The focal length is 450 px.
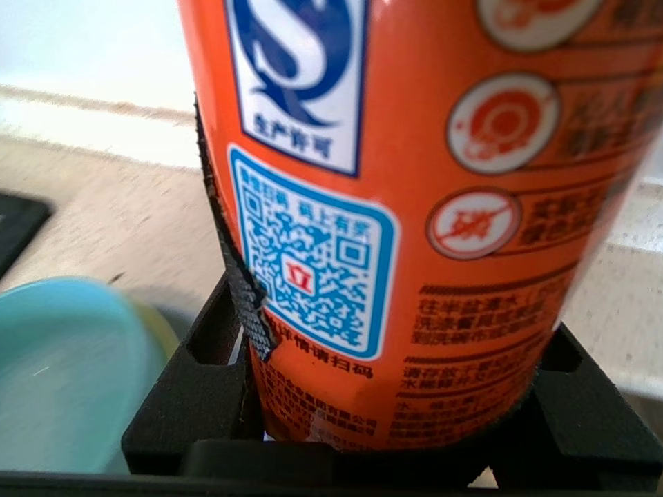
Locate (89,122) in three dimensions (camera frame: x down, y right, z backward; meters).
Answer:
(-0.092, -0.176, -0.323)

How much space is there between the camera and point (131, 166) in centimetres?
33.7

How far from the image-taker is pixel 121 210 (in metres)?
0.311

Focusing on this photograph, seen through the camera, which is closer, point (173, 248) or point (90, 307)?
point (90, 307)

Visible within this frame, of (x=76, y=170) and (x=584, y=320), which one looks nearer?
(x=584, y=320)

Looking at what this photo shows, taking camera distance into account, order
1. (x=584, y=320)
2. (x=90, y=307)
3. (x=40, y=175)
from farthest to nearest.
(x=40, y=175) > (x=584, y=320) > (x=90, y=307)

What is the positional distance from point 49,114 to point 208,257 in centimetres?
17.1

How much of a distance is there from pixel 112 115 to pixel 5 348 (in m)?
0.182

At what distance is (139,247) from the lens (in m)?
0.292

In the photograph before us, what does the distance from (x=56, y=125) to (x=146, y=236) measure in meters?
0.123

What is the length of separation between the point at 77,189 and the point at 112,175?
27mm

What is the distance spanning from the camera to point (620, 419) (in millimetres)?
68

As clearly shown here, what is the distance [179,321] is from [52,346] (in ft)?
0.237

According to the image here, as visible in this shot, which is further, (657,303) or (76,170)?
(76,170)

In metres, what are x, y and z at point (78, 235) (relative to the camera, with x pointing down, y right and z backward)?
(-0.009, -0.171, -0.300)

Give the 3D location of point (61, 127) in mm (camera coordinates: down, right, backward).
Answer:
(-91, -203, -333)

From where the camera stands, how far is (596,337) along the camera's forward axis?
24.3 cm

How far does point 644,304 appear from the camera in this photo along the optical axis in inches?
9.87

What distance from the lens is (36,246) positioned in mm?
295

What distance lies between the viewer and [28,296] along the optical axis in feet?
0.620

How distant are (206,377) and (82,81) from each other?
313 millimetres

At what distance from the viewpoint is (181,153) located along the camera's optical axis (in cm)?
32.2

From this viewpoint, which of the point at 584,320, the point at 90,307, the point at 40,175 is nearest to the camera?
the point at 90,307
